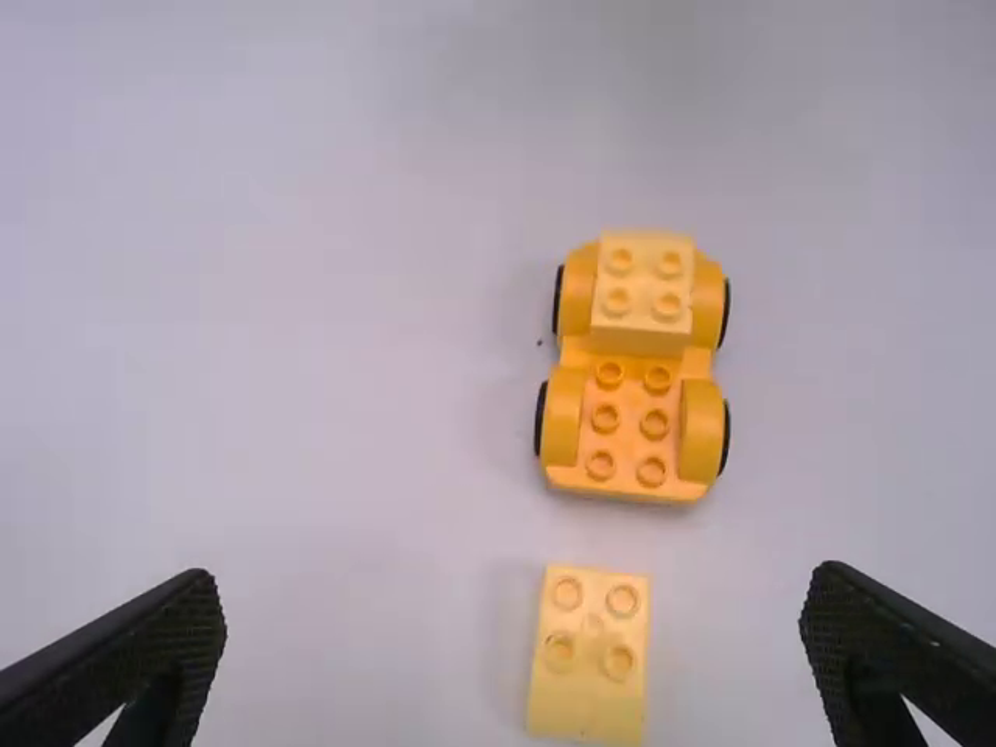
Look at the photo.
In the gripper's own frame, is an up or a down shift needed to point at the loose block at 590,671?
down
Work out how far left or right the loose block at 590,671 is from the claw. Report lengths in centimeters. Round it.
2 cm to the right
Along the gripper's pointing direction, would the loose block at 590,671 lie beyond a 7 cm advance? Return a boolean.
false
